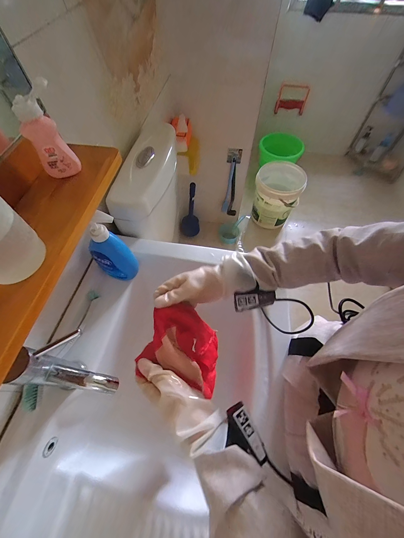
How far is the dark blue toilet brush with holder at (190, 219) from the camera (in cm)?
152.8
